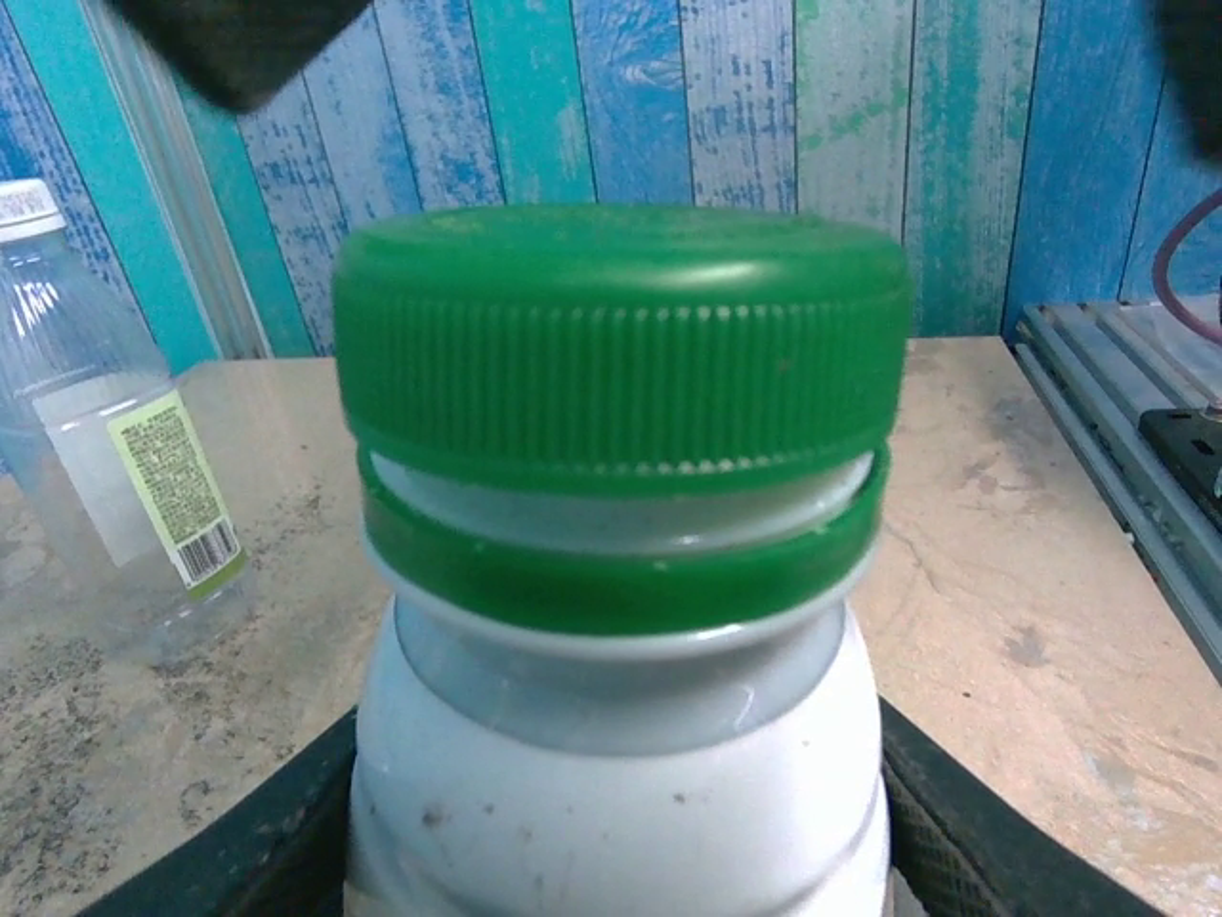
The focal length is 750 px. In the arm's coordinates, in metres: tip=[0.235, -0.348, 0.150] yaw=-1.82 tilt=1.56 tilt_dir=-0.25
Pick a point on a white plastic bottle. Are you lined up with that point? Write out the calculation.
White plastic bottle: at (611, 784)
Where the gripper would land if it went straight down: below the picture
Offset right in the picture ≈ 0.002 m
Offset up in the picture ≈ -0.028 m (as if seen from straight overhead; perspective puts the point's pixel above the landing spot)
Picture right, in the arm's axes = (cos(yaw), sin(yaw)) = (cos(-1.82), sin(-1.82)) = (-0.247, -0.969)
Picture up, in the arm's axes = (-sin(yaw), cos(yaw)) = (0.969, -0.247)
Move = offset right × picture right + offset up × picture up = 0.002 × (-0.247, -0.969) + (-0.028) × (0.969, -0.247) = (-0.028, 0.005) m
Goal = tip + move = (0.235, -0.348) + (-0.028, 0.005) = (0.207, -0.343) m
Length of the move = √((-0.028)² + 0.005²) = 0.028 m
Lined up (within 0.02 m)? 0.028 ≥ 0.02, so no
